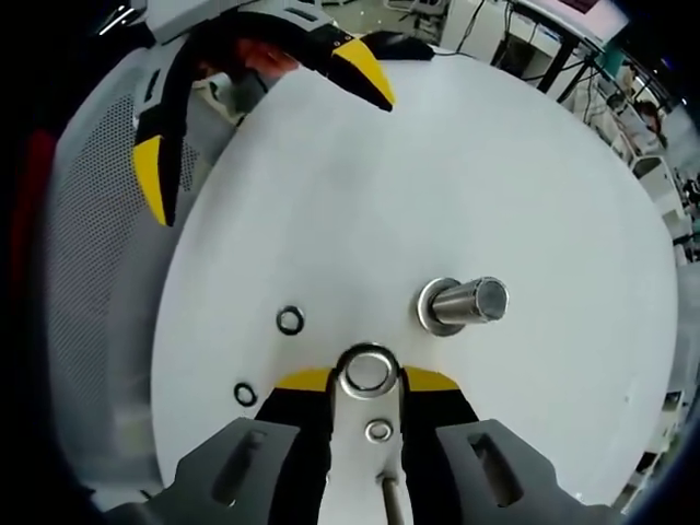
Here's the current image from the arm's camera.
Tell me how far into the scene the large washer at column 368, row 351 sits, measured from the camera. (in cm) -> 13 centimeters
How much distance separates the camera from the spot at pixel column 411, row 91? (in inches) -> 7 inches
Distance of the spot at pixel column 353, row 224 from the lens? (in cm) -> 15 centimeters
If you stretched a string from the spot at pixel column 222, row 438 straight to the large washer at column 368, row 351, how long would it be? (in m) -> 0.09 meters
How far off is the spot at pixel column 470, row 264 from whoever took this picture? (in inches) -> 6 inches
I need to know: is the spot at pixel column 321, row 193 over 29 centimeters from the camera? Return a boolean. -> false
